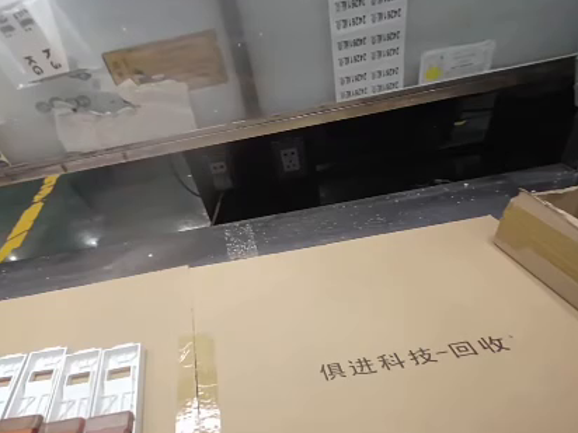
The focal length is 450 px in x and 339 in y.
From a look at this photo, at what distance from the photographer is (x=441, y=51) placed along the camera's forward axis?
66.5 cm

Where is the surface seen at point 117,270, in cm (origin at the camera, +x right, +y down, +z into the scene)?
(-27.7, 11.3, 67.9)

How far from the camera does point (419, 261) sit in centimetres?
59.2

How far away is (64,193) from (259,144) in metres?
1.857

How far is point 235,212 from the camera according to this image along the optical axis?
1.080 meters

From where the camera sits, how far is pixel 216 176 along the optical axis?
3.320 feet

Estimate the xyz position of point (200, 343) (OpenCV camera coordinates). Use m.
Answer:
(-0.105, 0.197, 0.492)

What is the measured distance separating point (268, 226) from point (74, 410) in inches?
17.98

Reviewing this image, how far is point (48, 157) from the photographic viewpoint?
644mm

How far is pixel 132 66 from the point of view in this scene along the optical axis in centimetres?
61.1

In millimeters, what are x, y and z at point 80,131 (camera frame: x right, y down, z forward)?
(-291, -153, 627)

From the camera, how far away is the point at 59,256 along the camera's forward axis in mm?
756

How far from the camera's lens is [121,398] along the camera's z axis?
0.420 metres

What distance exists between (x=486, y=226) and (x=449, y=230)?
49mm

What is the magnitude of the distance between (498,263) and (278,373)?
326mm

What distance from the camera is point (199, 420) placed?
1.274ft
